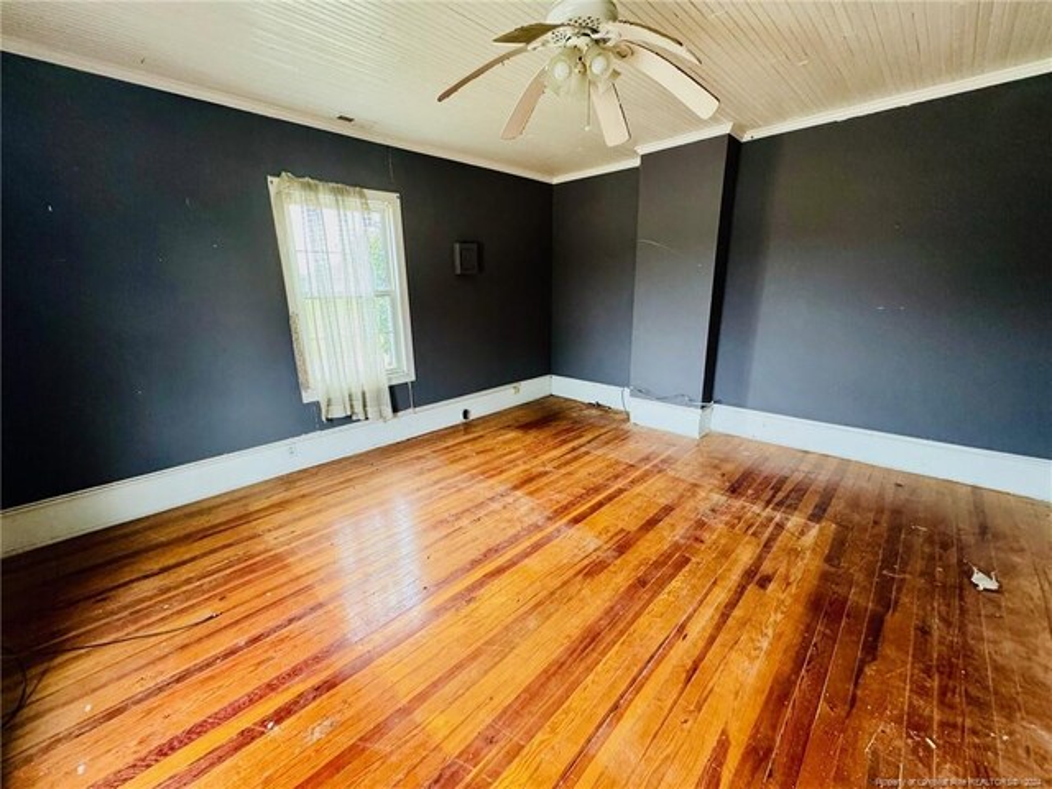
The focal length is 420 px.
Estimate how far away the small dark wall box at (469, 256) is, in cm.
434.4
